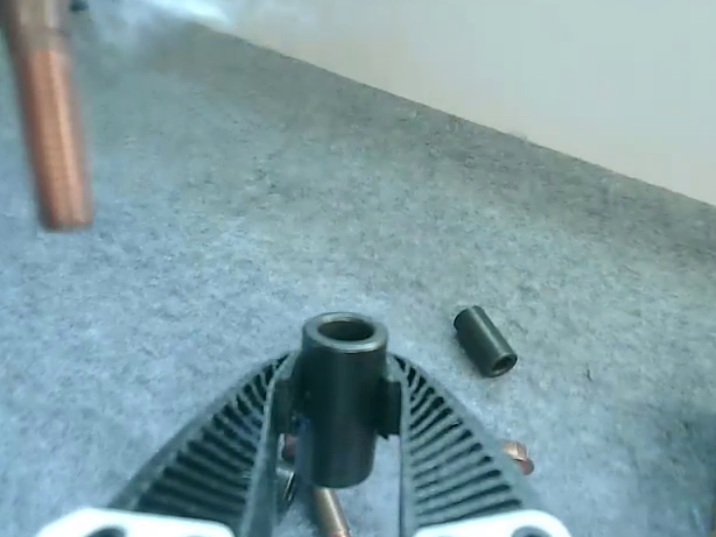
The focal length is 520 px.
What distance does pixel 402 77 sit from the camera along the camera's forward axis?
19.26 inches

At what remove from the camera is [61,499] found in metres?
0.208

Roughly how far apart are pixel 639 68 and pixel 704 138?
0.068 metres

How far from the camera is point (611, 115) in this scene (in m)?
0.400

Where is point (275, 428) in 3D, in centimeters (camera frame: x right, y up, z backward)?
(-1.6, -3.1, -10.4)

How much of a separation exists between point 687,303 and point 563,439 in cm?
13.6

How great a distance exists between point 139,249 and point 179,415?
0.399 feet

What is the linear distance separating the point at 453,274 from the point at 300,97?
257mm

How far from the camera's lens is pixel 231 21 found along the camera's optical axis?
0.580 meters

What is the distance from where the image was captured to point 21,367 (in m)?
0.252

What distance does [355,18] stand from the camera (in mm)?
488

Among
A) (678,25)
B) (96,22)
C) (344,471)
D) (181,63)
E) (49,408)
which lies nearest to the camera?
(344,471)

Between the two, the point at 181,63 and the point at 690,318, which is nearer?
the point at 690,318

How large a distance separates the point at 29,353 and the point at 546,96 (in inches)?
15.52

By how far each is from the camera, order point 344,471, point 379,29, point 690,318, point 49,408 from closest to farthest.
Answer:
point 344,471 → point 49,408 → point 690,318 → point 379,29

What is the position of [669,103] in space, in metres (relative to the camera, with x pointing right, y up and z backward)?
(0.223, 0.118, -0.372)

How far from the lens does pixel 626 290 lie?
31.5 centimetres

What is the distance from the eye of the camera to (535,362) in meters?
0.269

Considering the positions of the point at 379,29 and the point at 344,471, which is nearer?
the point at 344,471

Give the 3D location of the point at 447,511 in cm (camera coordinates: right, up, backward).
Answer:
(1.3, -3.6, -7.9)

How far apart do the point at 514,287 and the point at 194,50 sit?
16.85 inches

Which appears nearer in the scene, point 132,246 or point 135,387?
point 135,387

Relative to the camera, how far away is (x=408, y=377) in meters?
0.116
